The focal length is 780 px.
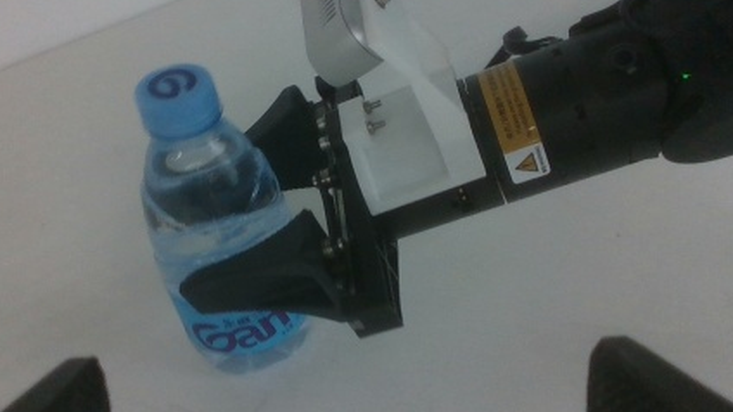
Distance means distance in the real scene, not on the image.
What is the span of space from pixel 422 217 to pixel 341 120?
5.1cm

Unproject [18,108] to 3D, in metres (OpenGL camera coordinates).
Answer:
(-0.263, 0.074, -0.583)

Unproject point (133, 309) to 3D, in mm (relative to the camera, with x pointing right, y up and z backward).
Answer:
(-132, -58, -439)

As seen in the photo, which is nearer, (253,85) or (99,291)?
(99,291)

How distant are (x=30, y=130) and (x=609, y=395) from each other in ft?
1.766

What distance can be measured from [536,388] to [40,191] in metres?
0.342

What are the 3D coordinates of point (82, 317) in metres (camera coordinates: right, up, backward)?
(-0.160, -0.063, -0.436)

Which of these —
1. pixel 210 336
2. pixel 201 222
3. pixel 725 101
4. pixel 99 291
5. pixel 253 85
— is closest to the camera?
pixel 725 101

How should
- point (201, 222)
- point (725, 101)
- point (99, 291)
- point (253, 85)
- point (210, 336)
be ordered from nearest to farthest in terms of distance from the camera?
point (725, 101)
point (201, 222)
point (210, 336)
point (99, 291)
point (253, 85)

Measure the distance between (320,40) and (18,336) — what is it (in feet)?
0.901

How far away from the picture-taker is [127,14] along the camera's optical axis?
0.636 m

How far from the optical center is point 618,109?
0.289 meters

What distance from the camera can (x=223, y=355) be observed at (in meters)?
0.387

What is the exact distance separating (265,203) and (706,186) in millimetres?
284

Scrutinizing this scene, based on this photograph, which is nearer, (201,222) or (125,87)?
(201,222)

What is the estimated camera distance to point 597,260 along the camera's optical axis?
1.450 ft

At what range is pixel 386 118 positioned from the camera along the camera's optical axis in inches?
11.67

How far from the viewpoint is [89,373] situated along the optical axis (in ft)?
0.349

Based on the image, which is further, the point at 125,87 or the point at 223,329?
the point at 125,87

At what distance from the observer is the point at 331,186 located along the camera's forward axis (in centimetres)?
31.3

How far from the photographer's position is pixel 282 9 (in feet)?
2.133

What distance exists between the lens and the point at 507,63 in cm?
30.8

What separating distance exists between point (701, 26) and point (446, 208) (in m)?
0.110
